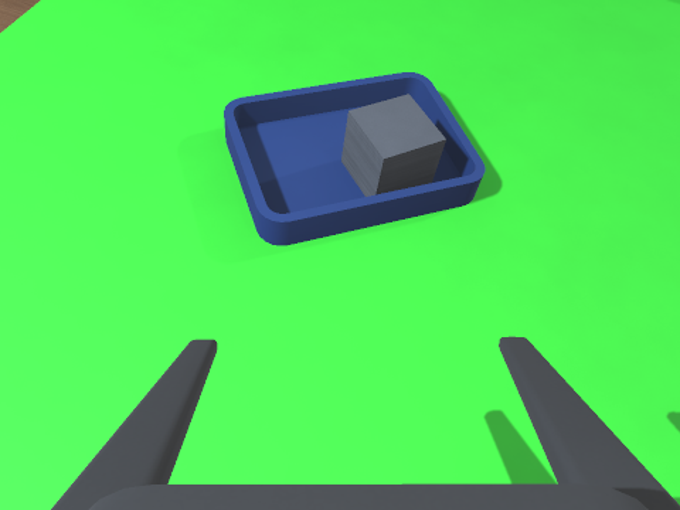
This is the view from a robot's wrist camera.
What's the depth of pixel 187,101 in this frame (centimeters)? 43.4 centimeters
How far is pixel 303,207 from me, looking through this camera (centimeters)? 38.5 centimeters
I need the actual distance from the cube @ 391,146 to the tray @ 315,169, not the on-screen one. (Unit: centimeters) 6.4 centimeters
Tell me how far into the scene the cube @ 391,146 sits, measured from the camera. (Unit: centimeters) 36.1 centimeters
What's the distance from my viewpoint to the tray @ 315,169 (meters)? 0.404 meters
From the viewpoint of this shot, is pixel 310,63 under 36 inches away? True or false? true
